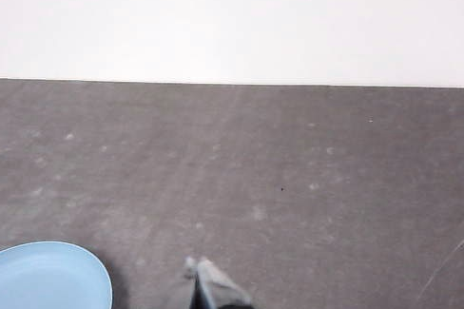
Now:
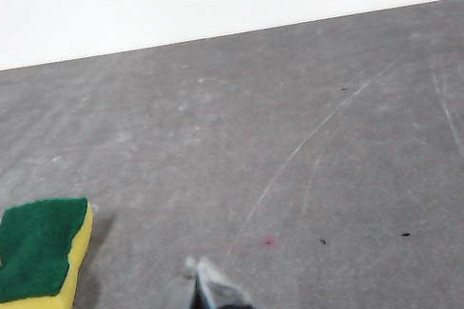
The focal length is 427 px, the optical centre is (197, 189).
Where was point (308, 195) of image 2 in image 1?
out of view
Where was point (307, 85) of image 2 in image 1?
[440, 188]
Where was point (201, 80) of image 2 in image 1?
[329, 150]
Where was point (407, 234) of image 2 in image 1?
out of view
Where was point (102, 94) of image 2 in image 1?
[232, 146]
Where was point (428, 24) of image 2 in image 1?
out of view
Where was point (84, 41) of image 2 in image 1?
[210, 68]
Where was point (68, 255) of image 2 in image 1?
out of view
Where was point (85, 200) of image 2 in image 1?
out of view
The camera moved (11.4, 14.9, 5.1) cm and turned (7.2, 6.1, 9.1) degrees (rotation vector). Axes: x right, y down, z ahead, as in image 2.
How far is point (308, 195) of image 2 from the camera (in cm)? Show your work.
In image 1: out of view, so can't triangulate
Depth by eye ≈ 33.9 cm
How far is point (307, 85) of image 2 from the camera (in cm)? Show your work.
In image 1: (440, 188)
Lens distortion: small
With the camera's turn undone = (440, 188) rotated by (-7.2, -6.1, -9.1) degrees = (385, 207)
Disparity in y = 207 − 85 = 122 px
Pixels from centre = 207 − 189 = 18 px
Depth = (focal length × move down − pixels from centre × move ahead) ÷ disparity = (427 × 14.9 − 18 × 5.1) ÷ 122 = (6362.3 − 91.8) ÷ 122 = 6270.5 ÷ 122 = 51.4 cm
